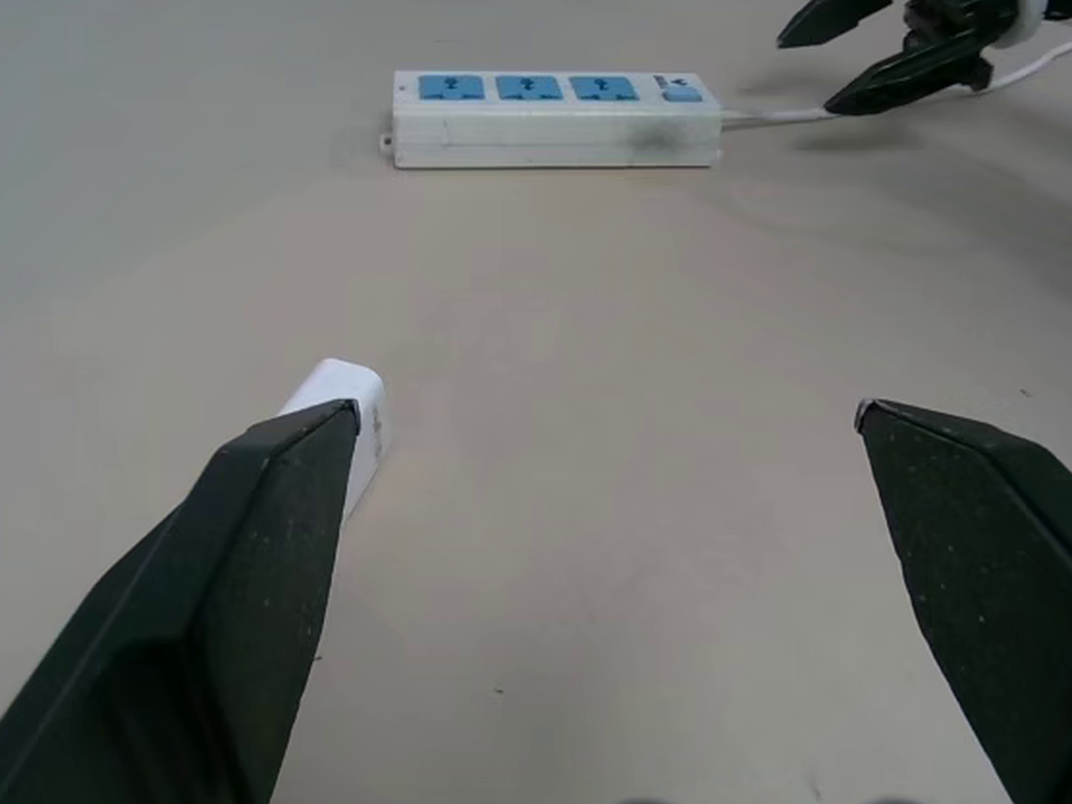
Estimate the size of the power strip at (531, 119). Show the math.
Actual size ≈ 16.3 cm
Edges: (394, 119), (722, 119)
Size in pixels = 722 - 394 = 328 px
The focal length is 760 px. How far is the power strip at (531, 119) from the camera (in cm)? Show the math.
Distance from the camera = focal length · actual size / size in pixels = 760 · 16.3 / 328 = 37.8 cm
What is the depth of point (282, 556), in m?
0.075
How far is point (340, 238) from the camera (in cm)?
32.9
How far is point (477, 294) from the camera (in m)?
0.307
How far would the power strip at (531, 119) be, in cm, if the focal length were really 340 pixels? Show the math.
Distance from the camera = focal length · actual size / size in pixels = 340 · 16.3 / 328 = 16.9 cm
